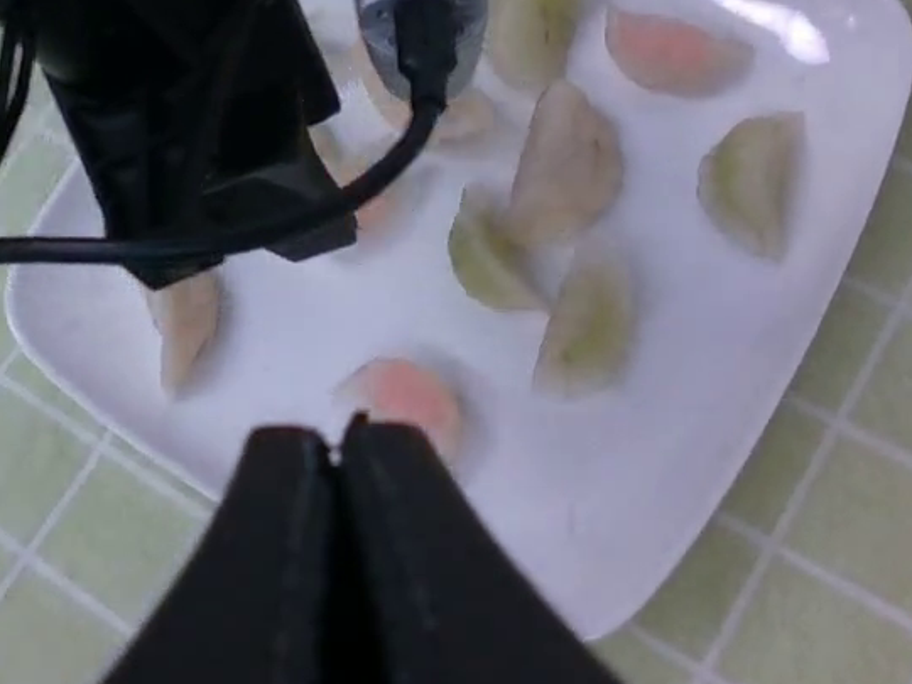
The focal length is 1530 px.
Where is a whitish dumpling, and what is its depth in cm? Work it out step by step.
Position in the image: (749, 168)
Opposite edges: (737, 243), (758, 117)
Span in the image = √((758 - 737)² + (243 - 117)²) = 128 px
Real span ≈ 4.1 cm
Depth = focal length · real span / span in the image = 1530 · 4.1 / 128 = 49.0 cm
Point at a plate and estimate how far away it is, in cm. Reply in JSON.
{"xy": [598, 475], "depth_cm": 45.4}
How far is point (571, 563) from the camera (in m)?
0.443
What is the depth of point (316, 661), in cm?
8.6
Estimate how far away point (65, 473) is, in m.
0.502
